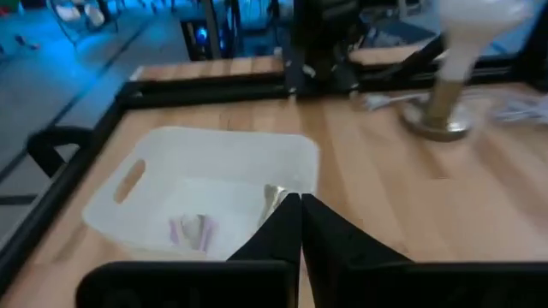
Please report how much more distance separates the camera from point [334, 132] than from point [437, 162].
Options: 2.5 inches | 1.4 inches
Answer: 2.5 inches
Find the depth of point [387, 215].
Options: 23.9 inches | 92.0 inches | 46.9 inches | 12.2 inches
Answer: 12.2 inches
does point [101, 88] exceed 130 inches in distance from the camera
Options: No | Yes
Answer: No
